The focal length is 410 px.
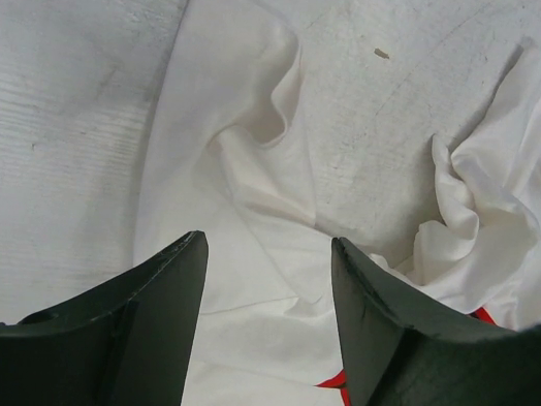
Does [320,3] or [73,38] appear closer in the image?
[73,38]

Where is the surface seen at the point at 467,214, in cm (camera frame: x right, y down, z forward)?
(13.8, 0.8, 28.1)

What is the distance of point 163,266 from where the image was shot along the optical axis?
109 mm

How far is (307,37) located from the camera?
220 mm

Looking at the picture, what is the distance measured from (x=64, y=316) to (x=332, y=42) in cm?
20.2

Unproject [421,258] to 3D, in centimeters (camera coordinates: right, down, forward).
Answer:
(11.8, 4.4, 31.5)

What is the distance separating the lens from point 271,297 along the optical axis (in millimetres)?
311

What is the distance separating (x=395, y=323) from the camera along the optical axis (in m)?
0.070

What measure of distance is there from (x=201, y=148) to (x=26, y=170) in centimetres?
8.7

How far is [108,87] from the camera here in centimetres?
19.5

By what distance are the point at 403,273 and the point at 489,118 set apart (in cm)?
14.1

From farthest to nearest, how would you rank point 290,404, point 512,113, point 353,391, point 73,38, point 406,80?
point 290,404
point 512,113
point 406,80
point 73,38
point 353,391

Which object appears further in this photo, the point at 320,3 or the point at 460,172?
the point at 460,172

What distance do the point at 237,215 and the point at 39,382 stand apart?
0.208 m

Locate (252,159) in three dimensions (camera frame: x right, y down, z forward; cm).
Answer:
(-1.1, -2.6, 24.5)

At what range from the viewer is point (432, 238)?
12.08 inches

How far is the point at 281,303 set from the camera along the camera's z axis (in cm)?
32.0

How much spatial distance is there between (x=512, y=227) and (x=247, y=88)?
0.676ft

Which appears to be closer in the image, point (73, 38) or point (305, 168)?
point (73, 38)

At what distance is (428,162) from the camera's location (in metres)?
0.306

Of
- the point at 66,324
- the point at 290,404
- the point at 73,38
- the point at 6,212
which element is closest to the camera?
the point at 66,324

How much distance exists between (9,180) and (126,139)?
0.058m

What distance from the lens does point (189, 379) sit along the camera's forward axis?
12.29 inches
